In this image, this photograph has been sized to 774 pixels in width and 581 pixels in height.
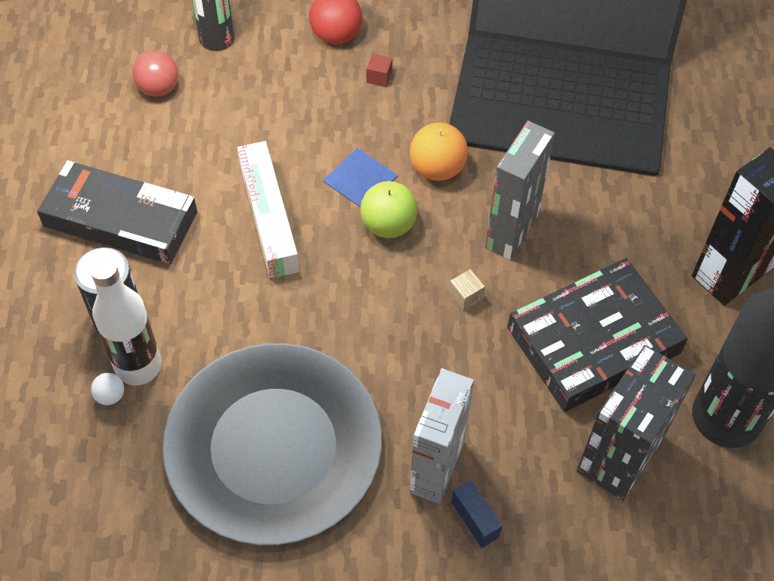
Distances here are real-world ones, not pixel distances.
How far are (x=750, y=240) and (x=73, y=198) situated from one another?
2.879 feet

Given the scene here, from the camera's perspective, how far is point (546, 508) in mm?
1441

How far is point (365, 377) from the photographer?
152.9 cm

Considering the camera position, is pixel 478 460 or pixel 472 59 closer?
pixel 478 460

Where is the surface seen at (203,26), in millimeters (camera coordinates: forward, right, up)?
(1762, -267, 385)

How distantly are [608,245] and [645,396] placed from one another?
35.4 centimetres

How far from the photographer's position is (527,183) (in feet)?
4.90

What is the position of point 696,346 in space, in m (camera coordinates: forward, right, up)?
(1.556, 0.399, -0.072)

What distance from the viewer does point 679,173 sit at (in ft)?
5.57

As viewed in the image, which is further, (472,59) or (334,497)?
(472,59)

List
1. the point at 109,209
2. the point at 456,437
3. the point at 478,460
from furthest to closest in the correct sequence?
the point at 109,209 > the point at 478,460 > the point at 456,437

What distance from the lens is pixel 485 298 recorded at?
5.216 ft

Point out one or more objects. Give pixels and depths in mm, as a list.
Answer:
- tile (358, 175): 1688 mm

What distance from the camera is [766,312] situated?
1.28 m

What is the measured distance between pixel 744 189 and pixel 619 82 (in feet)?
1.32

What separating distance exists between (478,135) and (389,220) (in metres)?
0.22

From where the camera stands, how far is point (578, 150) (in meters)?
1.70

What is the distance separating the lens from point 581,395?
58.48 inches
